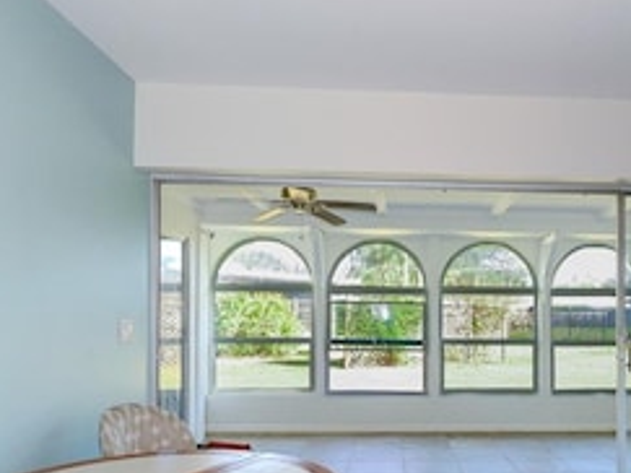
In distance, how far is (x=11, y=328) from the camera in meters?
2.38

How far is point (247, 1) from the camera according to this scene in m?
2.61

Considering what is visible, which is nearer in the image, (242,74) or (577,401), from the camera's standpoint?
(242,74)

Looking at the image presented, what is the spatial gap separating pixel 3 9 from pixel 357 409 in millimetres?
5286

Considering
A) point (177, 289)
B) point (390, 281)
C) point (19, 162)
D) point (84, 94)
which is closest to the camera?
point (19, 162)

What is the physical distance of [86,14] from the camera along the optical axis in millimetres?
2869

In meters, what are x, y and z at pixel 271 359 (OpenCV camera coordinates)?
(-0.42, 1.49, 7.02)

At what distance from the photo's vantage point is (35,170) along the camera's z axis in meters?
2.61

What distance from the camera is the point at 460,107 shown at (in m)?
3.37

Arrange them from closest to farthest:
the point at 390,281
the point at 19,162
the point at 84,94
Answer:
the point at 19,162
the point at 84,94
the point at 390,281

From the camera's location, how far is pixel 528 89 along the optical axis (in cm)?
323

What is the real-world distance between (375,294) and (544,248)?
2.06 m

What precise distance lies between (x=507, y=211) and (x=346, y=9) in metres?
3.96

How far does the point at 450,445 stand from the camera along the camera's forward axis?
5.79 meters

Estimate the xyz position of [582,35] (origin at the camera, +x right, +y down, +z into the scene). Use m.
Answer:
(1.21, -0.87, 2.59)

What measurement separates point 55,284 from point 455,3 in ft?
6.51

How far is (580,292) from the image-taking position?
6553 mm

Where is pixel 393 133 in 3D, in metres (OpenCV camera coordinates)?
(0.48, -0.54, 3.38)

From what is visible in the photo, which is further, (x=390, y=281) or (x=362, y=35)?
(x=390, y=281)

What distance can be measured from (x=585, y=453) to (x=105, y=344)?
4526mm

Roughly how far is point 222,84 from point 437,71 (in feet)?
3.87

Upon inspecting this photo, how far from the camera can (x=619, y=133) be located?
3257 millimetres

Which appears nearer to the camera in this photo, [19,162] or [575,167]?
[19,162]
